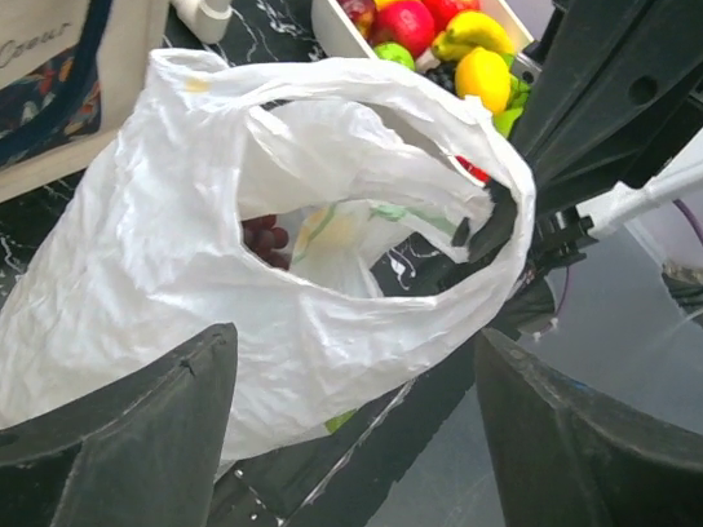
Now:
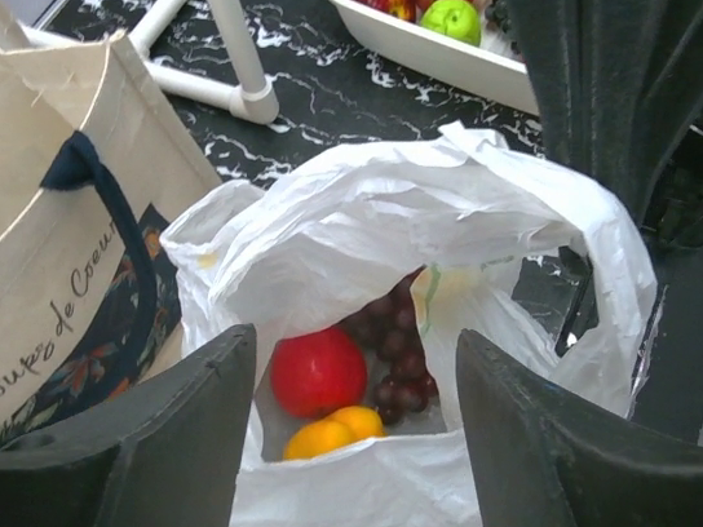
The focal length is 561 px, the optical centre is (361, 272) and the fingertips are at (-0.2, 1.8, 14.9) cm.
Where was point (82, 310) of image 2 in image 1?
out of view
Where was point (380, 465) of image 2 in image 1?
[297, 306]
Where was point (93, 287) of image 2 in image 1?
[10, 68]
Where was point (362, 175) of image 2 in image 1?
[397, 90]
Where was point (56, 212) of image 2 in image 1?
out of view
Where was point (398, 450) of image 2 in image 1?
[319, 300]
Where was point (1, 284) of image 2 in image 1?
out of view
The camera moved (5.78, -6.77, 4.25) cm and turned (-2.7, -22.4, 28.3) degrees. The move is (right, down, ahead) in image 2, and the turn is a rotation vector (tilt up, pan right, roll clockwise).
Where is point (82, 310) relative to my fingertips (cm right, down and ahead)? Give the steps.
In image 1: out of view, so can't triangulate
Depth by eye ~ 34.5 cm
Right of the camera ~ -17.4 cm
Down from the camera ~ 2.3 cm
From the fingertips = (right, down, depth) - fingertips = (-17.4, 2.3, 34.5) - (-0.2, 1.8, 14.9) = (-17.2, 0.5, 19.6) cm
Is that point where the fingertips would close? no
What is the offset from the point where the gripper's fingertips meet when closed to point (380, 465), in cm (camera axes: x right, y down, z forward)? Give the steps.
In image 1: (297, 306)
Lens distortion: small
Without the rotation = (297, 306) rotated by (2.7, 22.4, -28.3) degrees = (530, 253)
Disparity in y = 253 - 465 = -212 px
Pixels from centre = 253 - 272 = -19 px
Depth = (focal length * move down - pixels from centre * move ahead) / disparity = (561 * (-6.77) - (-19) * 4.25) / (-212) = (-3797.97 - (-80.75)) / (-212) = -3717.22 / (-212) = 17.5 cm
Right of the camera = (x - centre x) * depth / focal length = (380 - 361) * 17.5 / 561 = 0.6 cm
Down from the camera = (y - centre y) * depth / focal length = (465 - 272) * 17.5 / 561 = 6.0 cm
From the fingertips = (right, down, depth) - fingertips = (0.6, 6.0, 17.5) - (-0.2, 1.8, 14.9) = (0.8, 4.2, 2.6) cm
Is that point where the fingertips would close? no
